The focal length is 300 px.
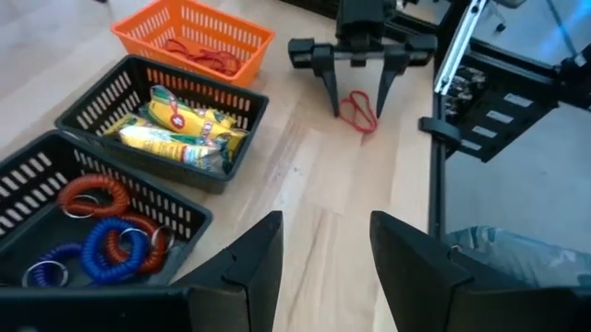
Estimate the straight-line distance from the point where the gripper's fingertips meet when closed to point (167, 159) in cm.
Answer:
18.1

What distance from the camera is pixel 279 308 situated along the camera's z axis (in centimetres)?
24.4

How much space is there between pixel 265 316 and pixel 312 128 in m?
0.31

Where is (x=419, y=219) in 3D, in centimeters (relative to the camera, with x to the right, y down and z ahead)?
(13.1, 5.5, 32.1)

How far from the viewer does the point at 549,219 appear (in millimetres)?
1518

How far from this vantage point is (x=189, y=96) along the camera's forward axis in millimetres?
323

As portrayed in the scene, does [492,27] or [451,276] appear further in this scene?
[492,27]

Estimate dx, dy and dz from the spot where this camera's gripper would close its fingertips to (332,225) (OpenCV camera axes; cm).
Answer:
(2.5, 3.7, 18.8)

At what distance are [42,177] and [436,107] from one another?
0.47m

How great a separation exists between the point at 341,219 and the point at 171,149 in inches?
6.81

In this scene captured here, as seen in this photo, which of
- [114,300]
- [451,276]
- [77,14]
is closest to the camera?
[114,300]

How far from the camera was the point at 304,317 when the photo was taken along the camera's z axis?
24.4cm

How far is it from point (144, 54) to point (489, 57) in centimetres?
56.0

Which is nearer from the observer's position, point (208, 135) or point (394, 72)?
point (208, 135)

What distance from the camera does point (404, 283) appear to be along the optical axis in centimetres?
7.9

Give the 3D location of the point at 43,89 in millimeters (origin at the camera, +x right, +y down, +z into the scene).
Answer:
(-281, -88, 327)

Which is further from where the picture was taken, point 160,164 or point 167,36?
point 167,36

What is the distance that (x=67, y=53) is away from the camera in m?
0.37

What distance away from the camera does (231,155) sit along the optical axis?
10.97 inches

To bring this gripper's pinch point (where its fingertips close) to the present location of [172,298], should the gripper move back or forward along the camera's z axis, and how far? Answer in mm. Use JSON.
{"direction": "back", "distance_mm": 74}

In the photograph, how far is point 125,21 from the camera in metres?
0.33

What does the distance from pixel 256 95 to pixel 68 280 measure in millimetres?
222

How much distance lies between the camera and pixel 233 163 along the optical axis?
0.27 metres

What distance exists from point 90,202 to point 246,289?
0.857 feet

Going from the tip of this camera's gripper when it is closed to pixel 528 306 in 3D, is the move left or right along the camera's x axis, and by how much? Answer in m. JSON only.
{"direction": "right", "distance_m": 0.022}

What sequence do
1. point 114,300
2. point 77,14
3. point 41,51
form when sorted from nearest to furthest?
point 114,300 → point 41,51 → point 77,14

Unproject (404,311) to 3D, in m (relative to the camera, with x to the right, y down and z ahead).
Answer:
(0.029, 0.038, 0.080)
